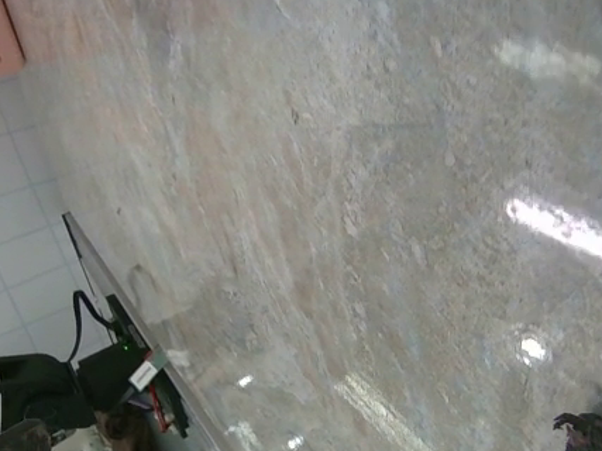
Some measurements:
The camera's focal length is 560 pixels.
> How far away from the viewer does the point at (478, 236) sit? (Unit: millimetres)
100 mm from the camera.
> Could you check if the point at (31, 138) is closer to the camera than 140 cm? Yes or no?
yes
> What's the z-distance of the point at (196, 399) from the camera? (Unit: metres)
Depth: 0.434 m.
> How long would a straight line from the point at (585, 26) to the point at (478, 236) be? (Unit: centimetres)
roughly 4.1 cm
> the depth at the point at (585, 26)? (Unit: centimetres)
Maybe 7.0 cm.
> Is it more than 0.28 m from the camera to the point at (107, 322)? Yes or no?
yes
